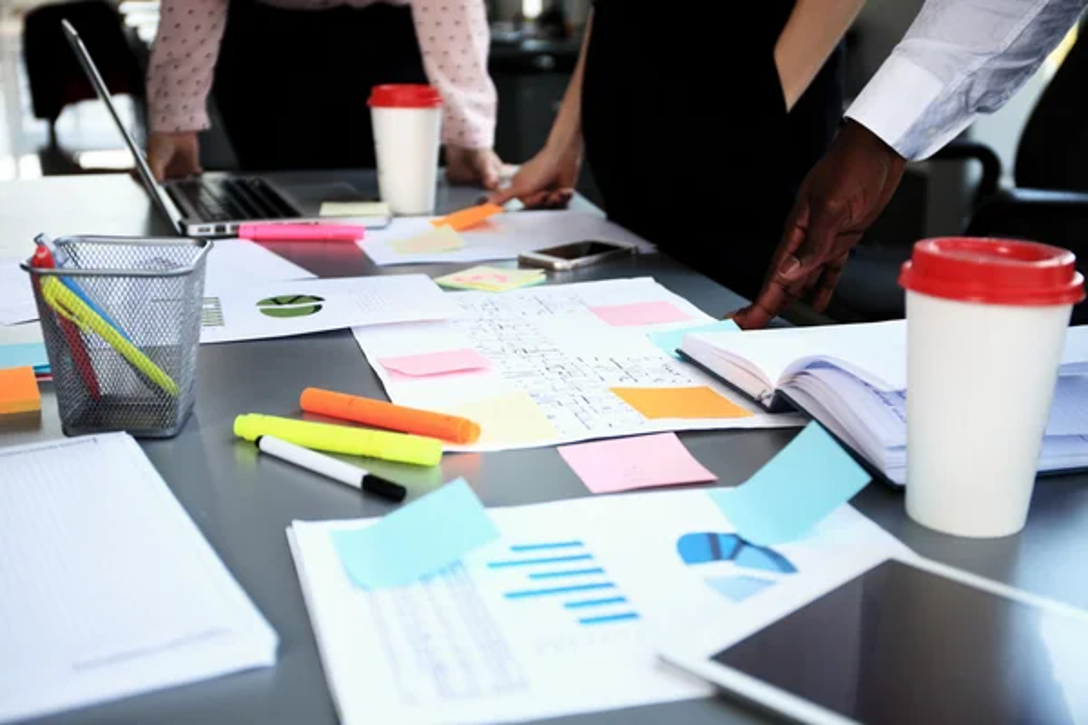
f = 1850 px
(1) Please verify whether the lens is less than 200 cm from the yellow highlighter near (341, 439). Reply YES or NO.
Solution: YES
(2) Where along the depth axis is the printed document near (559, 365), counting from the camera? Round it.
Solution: 120 cm
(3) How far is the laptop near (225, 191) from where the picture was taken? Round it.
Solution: 174 cm
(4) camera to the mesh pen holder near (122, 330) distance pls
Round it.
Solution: 104 cm
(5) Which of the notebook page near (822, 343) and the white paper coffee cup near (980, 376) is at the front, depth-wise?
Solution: The white paper coffee cup
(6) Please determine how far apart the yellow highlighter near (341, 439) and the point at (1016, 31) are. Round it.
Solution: 51 cm
